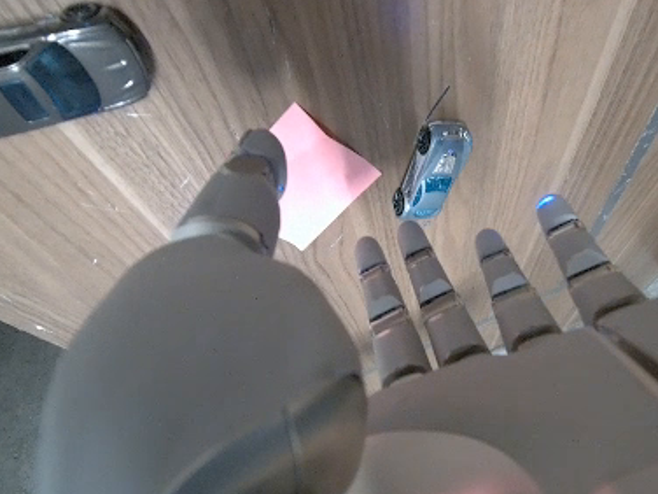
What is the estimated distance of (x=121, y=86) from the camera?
0.526ft

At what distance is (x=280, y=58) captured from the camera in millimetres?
180

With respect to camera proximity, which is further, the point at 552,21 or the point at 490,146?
the point at 490,146

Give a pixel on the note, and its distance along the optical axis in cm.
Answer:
[312,193], 24.6 cm

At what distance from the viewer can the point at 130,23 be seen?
15.9 centimetres

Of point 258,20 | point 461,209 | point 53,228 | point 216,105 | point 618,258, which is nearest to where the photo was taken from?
point 258,20

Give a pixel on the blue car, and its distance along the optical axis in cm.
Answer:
(429, 170), 23.5 cm

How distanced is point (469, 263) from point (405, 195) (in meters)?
0.157

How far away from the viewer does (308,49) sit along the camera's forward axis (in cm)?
18.0

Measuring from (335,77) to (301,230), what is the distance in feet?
0.332

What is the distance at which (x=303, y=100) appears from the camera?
0.198 meters

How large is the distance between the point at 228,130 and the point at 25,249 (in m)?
0.120

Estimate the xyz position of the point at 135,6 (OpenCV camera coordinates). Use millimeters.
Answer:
(-68, -79, 155)

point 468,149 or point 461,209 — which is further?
point 461,209

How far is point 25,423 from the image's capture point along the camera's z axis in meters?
0.901

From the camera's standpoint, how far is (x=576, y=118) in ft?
0.845

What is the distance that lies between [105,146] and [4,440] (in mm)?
974

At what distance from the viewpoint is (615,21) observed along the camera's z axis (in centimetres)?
20.6

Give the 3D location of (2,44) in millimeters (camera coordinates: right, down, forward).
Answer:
(-103, -60, 145)
